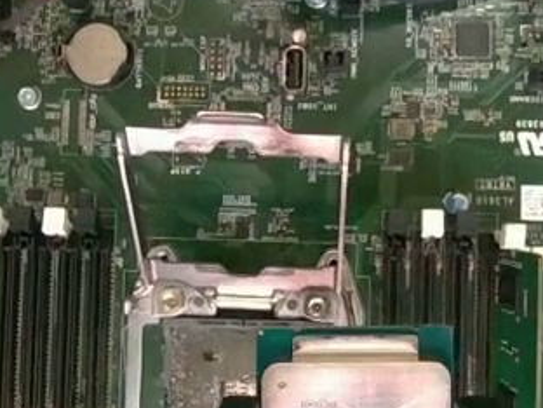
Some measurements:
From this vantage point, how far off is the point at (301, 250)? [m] 0.225
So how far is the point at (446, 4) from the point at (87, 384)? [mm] 169
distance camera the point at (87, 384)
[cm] 22.8
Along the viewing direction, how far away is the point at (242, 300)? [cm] 22.1
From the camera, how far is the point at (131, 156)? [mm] 229
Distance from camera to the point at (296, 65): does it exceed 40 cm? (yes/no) No
